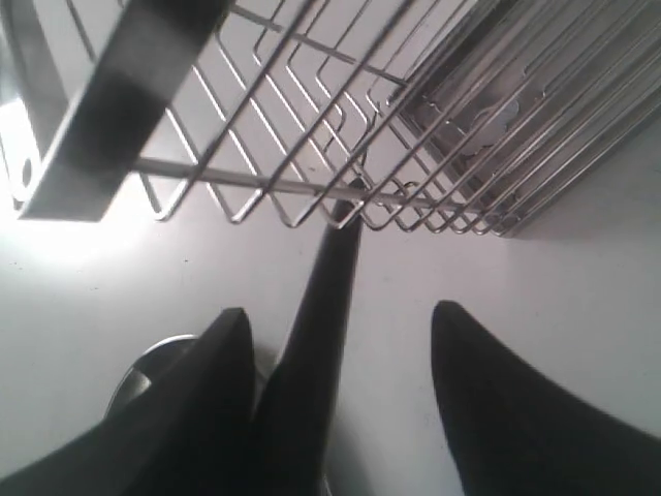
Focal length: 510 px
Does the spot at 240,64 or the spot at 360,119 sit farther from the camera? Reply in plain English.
The spot at 240,64, by depth.
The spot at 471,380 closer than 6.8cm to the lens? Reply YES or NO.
NO
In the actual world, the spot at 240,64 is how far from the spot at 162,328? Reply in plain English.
Approximately 21.0cm.
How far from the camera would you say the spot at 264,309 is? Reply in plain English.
Depth: 33.2cm.
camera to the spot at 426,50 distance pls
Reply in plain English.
29.0cm, roughly.
